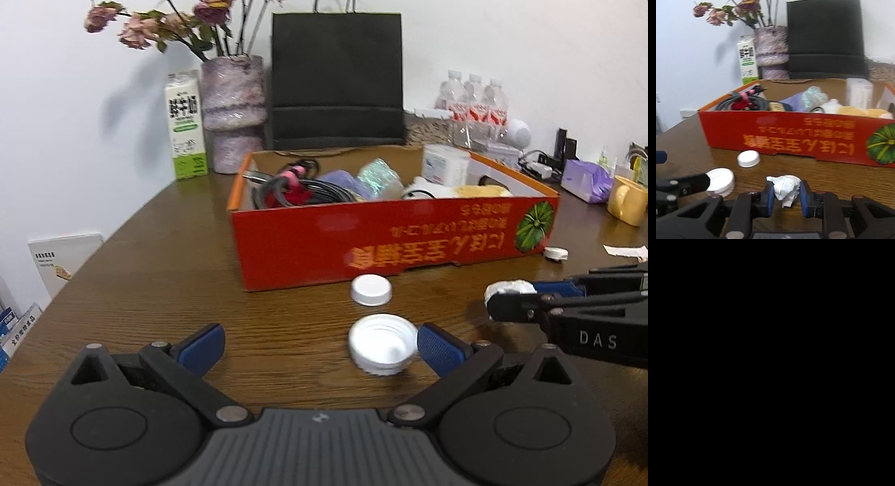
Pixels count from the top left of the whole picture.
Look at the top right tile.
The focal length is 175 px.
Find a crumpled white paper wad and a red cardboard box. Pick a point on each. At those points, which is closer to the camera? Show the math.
Crumpled white paper wad: pixel (786, 188), depth: about 13.1 cm
Red cardboard box: pixel (810, 136), depth: about 21.6 cm
Comparison: 13.1 < 21.6
Closer: crumpled white paper wad
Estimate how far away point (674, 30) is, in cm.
80.3
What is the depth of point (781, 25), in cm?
51.6
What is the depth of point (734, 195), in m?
0.193
